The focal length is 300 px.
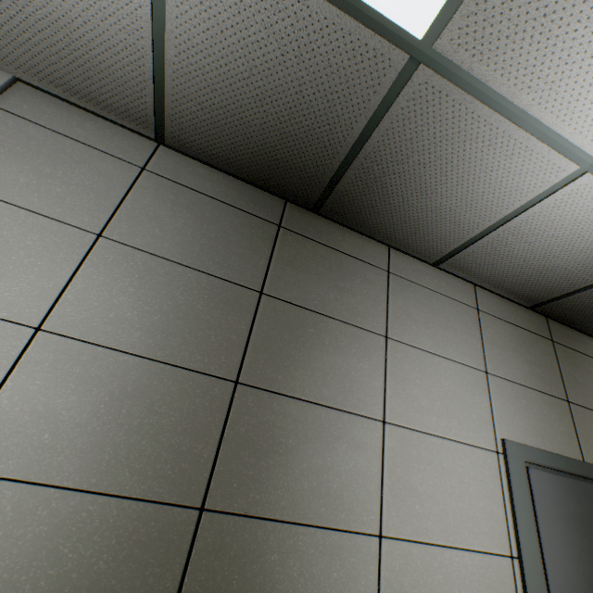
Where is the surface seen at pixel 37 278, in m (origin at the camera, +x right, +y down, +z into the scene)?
(-1.08, -0.08, 1.24)

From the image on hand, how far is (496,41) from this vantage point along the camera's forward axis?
3.57 ft

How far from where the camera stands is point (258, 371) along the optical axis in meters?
1.43

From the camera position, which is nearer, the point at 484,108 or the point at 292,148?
the point at 484,108

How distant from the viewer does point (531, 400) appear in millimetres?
2072

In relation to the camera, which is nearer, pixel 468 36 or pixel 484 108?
pixel 468 36

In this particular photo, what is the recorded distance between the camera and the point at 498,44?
1.10 metres

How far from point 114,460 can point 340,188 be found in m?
1.70

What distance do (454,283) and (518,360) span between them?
2.36 ft

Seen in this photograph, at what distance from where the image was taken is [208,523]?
44.3 inches

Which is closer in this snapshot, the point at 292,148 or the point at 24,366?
the point at 24,366

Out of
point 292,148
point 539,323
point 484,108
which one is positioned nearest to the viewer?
point 484,108

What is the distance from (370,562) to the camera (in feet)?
4.20

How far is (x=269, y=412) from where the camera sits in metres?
1.37

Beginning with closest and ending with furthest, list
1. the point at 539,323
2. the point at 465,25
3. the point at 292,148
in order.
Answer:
the point at 465,25, the point at 292,148, the point at 539,323

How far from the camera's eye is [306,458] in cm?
135

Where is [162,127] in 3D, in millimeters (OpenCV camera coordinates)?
(-744, -940, 1648)

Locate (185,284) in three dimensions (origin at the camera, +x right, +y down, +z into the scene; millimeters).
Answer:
(-548, -57, 1467)

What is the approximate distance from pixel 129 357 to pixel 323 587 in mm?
1220

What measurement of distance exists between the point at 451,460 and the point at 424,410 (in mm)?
286

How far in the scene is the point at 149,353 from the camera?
128 centimetres

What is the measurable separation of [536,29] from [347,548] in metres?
2.13

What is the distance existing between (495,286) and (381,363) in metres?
1.30
